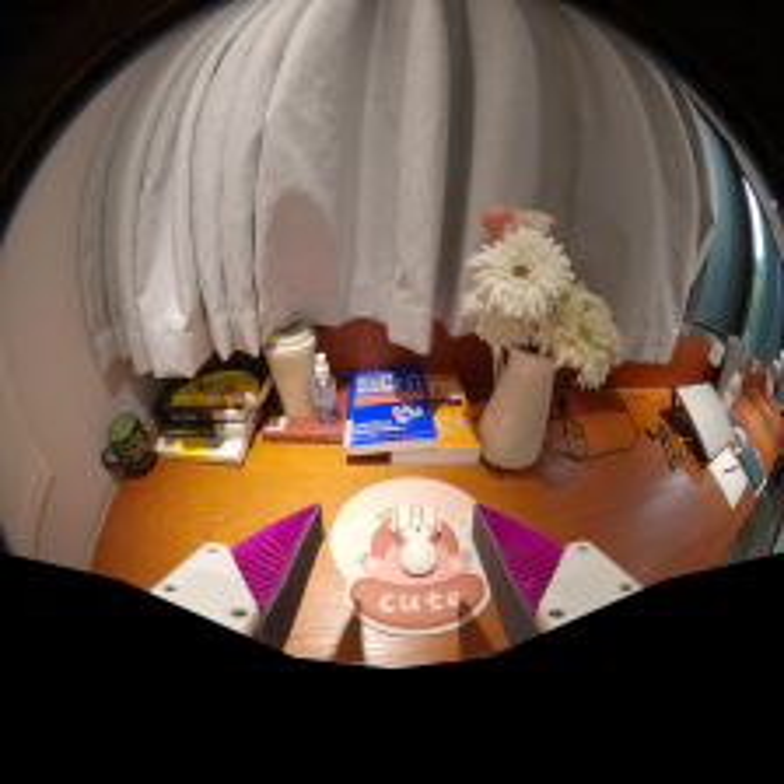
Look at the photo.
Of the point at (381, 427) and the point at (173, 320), the point at (173, 320) is higher.
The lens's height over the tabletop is 16 inches.
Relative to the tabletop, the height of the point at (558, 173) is 19 inches.
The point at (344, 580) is 0 inches above the tabletop.
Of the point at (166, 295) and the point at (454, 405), the point at (454, 405) is lower.
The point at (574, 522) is 0 inches above the tabletop.
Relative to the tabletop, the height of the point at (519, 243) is 14 inches.
